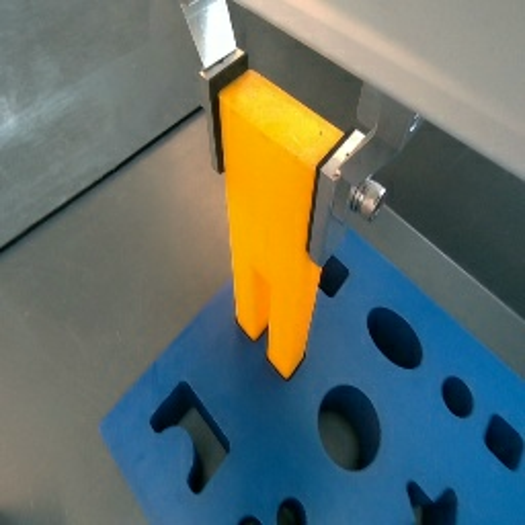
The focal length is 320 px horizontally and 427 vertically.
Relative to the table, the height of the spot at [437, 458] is 0.049 m.
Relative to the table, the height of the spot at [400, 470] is 0.049 m.
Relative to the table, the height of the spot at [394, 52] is 0.232 m.
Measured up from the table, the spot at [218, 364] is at 0.049 m.
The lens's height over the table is 0.269 m.
